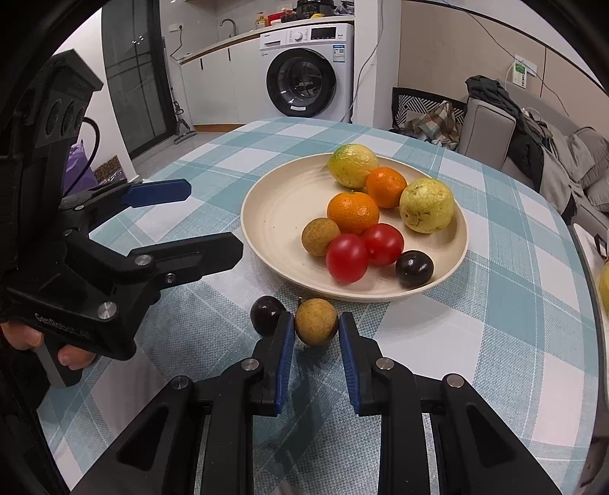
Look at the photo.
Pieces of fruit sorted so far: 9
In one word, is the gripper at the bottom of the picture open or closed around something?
Closed

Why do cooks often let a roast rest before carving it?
Resting helps the meat hold on to its juices, so less runs out when it is cut.

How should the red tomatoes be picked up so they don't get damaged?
Gently, with a light squeeze.

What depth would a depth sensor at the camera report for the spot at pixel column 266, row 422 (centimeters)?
approx. 11.5 centimetres

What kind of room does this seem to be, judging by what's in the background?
It looks like a home living area, with a sofa on the right and a washing machine under a counter at the back.

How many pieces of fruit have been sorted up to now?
So far, 9 pieces of fruit have been sorted.

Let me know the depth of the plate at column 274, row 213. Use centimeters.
approx. 23.0 centimetres

